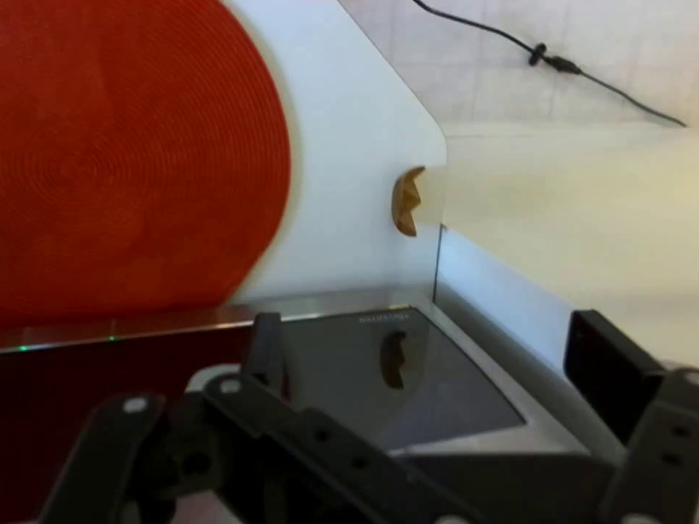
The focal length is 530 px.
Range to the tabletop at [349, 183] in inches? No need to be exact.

~21 inches

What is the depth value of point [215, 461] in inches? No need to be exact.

~4 inches

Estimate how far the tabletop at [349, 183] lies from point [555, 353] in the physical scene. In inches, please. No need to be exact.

~10 inches

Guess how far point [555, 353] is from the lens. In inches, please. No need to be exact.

~17 inches

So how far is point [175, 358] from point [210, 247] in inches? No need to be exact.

~5 inches

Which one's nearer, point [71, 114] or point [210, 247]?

Point [71, 114]

